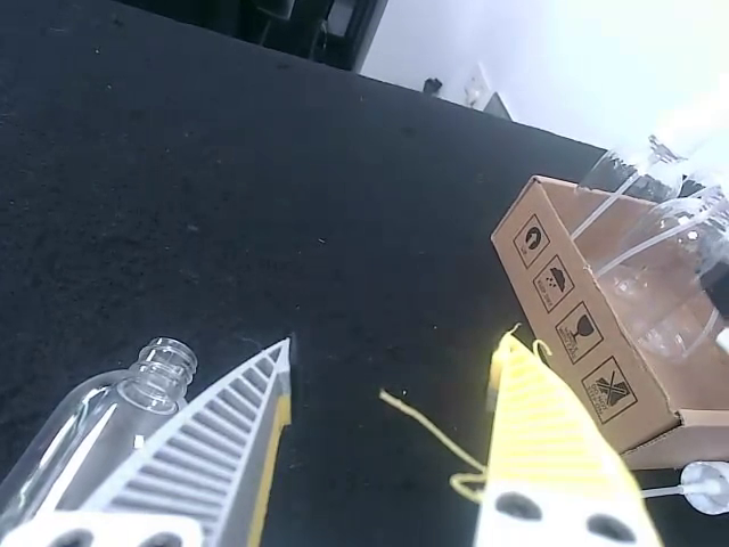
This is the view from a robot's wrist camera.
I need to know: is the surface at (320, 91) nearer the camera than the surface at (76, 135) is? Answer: no
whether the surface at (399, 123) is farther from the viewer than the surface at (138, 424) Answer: yes
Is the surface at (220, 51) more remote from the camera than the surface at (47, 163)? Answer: yes
